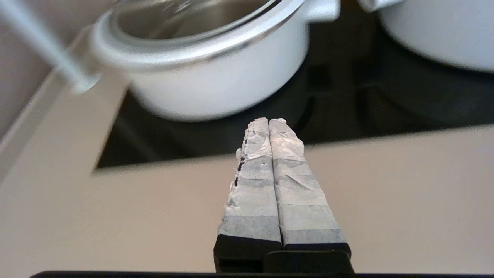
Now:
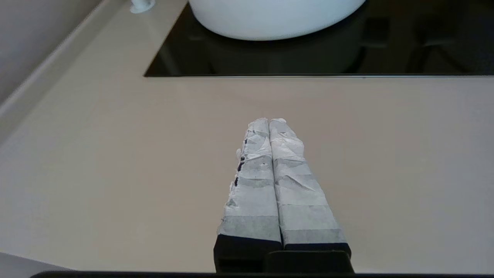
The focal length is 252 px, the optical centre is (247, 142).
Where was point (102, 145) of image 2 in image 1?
[57, 262]
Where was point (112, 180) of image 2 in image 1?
out of view
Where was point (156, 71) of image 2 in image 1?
[108, 160]
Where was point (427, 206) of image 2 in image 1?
out of view
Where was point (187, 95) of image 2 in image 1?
[144, 186]
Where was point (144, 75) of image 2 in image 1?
[96, 166]
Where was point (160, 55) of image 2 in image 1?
[110, 140]
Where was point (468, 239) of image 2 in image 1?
out of view
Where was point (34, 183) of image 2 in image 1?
out of view
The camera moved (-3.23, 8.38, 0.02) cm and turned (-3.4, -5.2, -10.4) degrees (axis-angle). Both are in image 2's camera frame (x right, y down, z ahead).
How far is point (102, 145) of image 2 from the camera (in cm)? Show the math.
Match in image 1: (57, 262)
Lens distortion: small
Corrected for the turn = (57, 262) rotated by (3.4, 5.2, 10.4) degrees = (79, 207)
Parallax in y = 207 - 145 = 62 px
Pixels from centre = 207 - 142 = 65 px
Depth = (focal length * move down - pixels from centre * move ahead) / parallax = (252 * 8.38 - 65 * 0.02) / 62 = (2111.76 - 1.3) / 62 = 2110.46 / 62 = 34.0 cm
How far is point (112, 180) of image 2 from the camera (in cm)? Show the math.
Match in image 1: out of view, so can't triangulate
Depth by eye ≈ 30.5 cm
